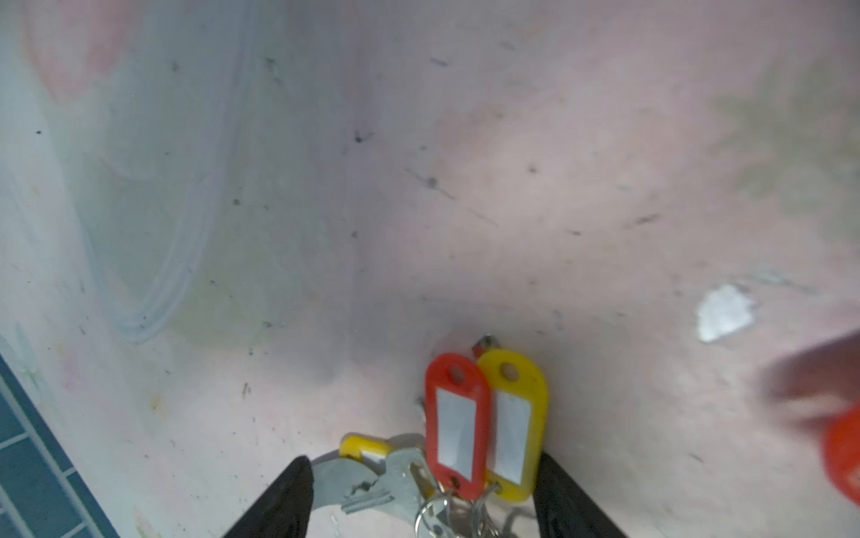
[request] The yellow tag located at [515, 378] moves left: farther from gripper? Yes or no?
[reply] No.
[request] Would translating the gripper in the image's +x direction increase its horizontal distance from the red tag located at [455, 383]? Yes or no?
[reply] No.
